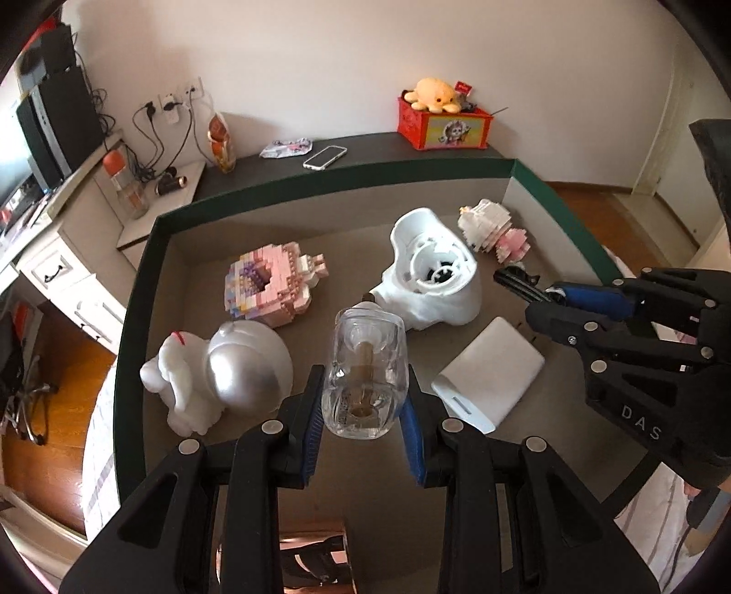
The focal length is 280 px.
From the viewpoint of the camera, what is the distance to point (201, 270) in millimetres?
183

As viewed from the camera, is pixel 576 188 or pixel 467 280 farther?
pixel 576 188

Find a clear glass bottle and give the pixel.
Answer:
(363, 370)

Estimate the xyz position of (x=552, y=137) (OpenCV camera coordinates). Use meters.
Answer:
(1.138, -0.959, 1.149)

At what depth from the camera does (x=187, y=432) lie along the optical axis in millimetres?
108

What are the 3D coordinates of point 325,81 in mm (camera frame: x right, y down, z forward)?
(-122, -796, 787)

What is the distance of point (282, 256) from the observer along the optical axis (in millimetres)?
157

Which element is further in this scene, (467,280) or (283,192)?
(283,192)

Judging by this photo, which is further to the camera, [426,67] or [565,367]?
[426,67]

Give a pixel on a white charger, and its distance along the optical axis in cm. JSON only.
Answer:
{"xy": [489, 375], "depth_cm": 12.0}

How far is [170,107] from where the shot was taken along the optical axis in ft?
2.121

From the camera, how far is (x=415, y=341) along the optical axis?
0.505ft

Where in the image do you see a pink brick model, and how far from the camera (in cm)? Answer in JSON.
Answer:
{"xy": [274, 283], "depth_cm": 14.7}

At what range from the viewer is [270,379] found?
116mm

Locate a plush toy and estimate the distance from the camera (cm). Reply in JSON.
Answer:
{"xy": [435, 94], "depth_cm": 74.7}

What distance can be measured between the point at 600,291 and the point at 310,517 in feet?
0.609

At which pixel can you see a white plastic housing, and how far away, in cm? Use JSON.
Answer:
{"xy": [433, 274], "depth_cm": 13.1}

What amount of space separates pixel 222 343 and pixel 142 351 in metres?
0.052

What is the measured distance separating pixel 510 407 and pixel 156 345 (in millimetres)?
184

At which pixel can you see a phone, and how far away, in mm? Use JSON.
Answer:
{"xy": [325, 156], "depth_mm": 873}

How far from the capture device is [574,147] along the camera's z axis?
48.01 inches

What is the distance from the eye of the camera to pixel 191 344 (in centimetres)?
10.9

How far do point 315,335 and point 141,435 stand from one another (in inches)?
4.31
